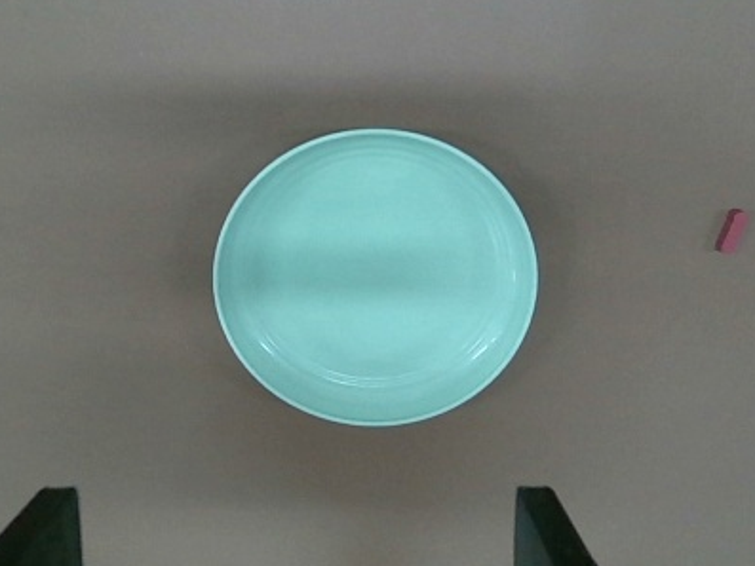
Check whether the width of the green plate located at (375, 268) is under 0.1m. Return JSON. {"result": false}
